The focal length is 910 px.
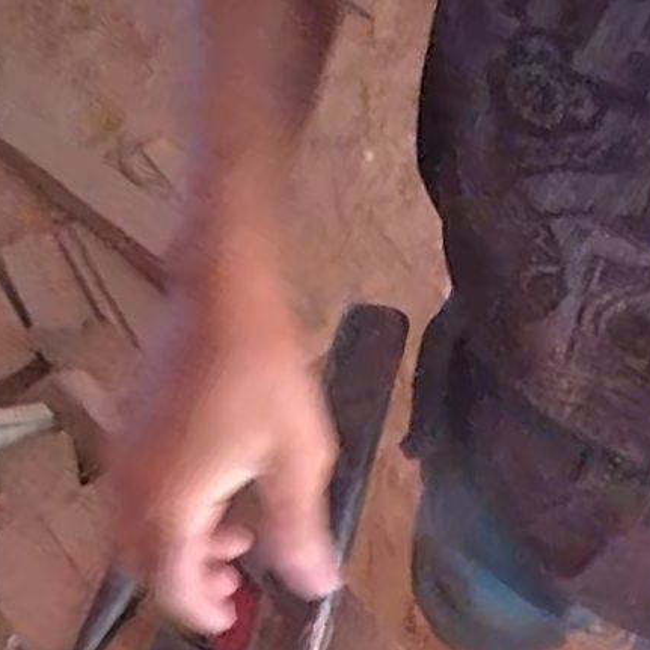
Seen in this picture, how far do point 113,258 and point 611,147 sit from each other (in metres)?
1.424

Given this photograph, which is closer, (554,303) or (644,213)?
(644,213)

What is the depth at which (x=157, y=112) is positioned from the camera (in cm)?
185.9

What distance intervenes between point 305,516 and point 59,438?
3.120ft

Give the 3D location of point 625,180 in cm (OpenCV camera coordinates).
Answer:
(8.4, -4.1, 24.8)

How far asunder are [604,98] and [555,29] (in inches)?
0.87

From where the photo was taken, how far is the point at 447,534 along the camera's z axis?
25.22 inches

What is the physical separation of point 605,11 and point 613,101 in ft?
0.084

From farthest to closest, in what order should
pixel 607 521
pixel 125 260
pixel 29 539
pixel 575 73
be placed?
pixel 125 260 → pixel 29 539 → pixel 607 521 → pixel 575 73

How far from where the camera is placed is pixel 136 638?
48.4 cm

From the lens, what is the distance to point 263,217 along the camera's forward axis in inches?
14.76

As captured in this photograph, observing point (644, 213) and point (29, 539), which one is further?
point (29, 539)

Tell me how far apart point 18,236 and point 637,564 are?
1434 mm

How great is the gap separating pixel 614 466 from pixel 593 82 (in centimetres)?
19.5

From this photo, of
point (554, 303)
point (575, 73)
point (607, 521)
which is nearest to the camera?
point (575, 73)

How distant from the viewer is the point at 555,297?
0.301 metres

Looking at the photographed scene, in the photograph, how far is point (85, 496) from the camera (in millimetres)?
1261

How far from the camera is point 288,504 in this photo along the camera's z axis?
38.8 cm

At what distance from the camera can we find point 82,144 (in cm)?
165.4

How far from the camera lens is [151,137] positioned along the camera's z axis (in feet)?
5.801

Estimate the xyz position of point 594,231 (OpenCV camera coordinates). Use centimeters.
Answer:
(8.2, -2.8, 26.8)

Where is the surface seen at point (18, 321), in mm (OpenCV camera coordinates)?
(-540, -6, 1658)
